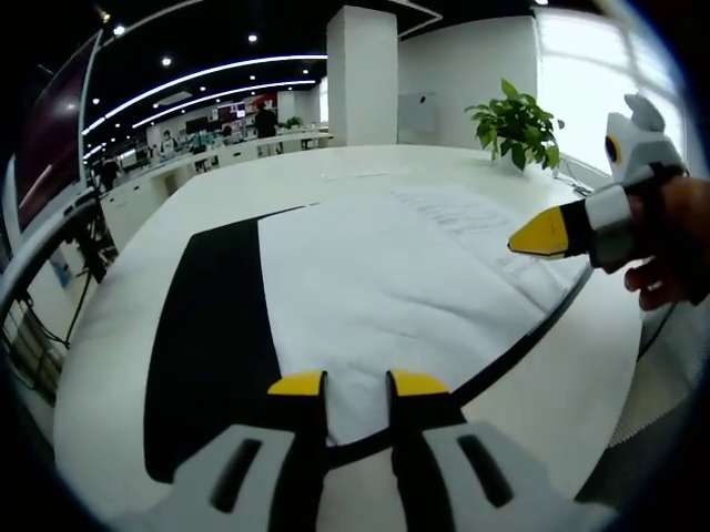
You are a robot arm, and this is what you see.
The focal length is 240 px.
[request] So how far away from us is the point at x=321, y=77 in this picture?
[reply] Looks like 507.7cm.
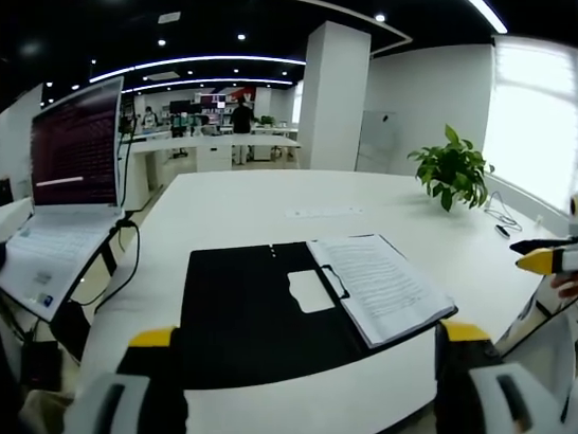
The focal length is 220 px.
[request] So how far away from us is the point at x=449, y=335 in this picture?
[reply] Looks like 6.6cm.
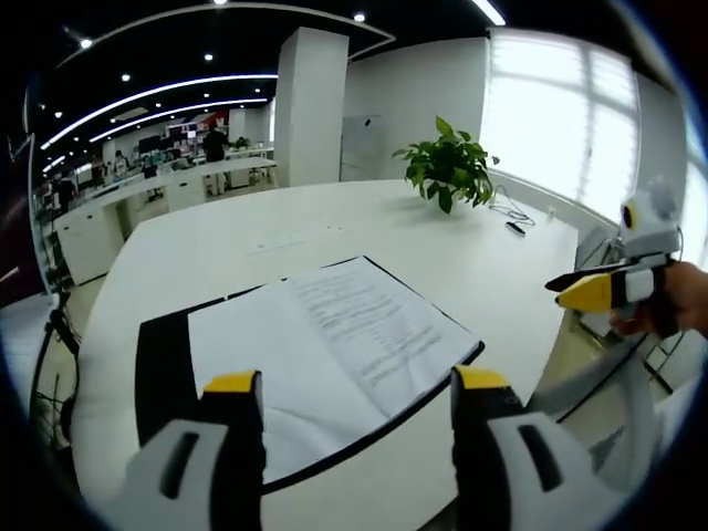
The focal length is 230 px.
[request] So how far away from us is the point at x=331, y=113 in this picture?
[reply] Looks like 251.3cm.
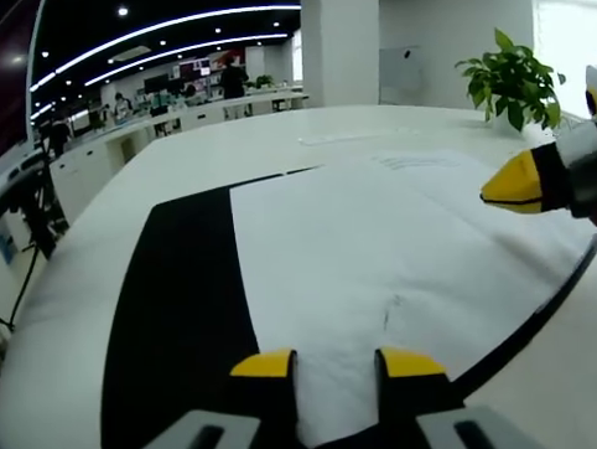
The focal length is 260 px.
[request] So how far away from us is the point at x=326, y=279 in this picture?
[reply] Looks like 16.5cm.
